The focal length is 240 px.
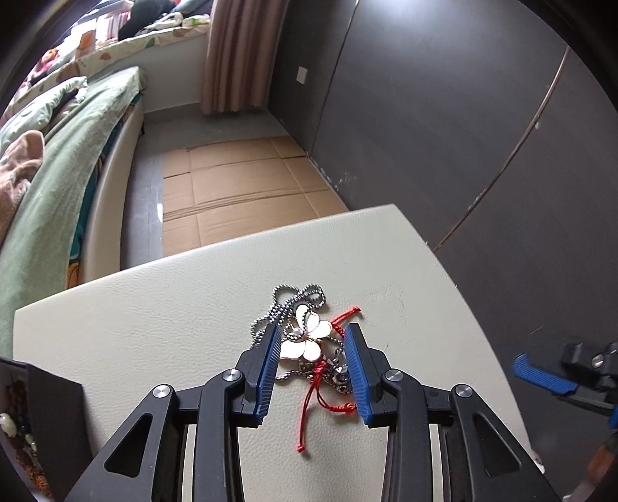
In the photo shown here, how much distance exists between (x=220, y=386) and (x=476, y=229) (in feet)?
1.923

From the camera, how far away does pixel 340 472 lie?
0.107 metres

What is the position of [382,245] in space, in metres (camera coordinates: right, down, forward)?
(0.066, -0.022, 0.213)

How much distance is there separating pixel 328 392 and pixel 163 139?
4.543ft

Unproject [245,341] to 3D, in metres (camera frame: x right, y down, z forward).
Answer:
(-0.042, 0.047, 0.144)

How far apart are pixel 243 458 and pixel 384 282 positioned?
6.58 inches

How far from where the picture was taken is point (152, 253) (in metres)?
0.622

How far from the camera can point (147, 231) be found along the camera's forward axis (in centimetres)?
65.9

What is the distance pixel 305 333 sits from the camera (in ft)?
0.484

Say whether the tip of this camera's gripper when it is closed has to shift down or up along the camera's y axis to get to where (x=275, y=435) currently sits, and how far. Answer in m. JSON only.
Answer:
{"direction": "down", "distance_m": 0.065}

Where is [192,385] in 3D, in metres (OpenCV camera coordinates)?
(-0.072, 0.072, 0.120)

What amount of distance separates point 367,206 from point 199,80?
125.8 cm

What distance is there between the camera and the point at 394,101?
0.534 meters

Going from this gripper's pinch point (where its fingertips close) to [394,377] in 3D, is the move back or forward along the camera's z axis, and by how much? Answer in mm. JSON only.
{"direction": "back", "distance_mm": 55}

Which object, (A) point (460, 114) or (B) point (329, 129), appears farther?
(B) point (329, 129)

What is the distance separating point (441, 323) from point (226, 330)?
0.171 metres

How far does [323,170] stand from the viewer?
97.5cm

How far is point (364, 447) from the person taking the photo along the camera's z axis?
0.389ft

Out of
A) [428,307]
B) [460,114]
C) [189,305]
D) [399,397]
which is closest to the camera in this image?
[399,397]

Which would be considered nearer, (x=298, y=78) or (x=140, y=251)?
(x=140, y=251)

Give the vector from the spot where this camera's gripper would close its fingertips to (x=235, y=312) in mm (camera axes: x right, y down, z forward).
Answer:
(-50, -5, 22)

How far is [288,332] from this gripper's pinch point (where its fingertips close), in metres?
0.028

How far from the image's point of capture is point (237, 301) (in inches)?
6.20

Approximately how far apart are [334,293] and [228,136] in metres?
1.217

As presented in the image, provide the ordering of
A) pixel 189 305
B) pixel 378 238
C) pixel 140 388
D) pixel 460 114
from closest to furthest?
pixel 140 388 < pixel 189 305 < pixel 378 238 < pixel 460 114

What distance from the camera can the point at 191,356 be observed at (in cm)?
12.9
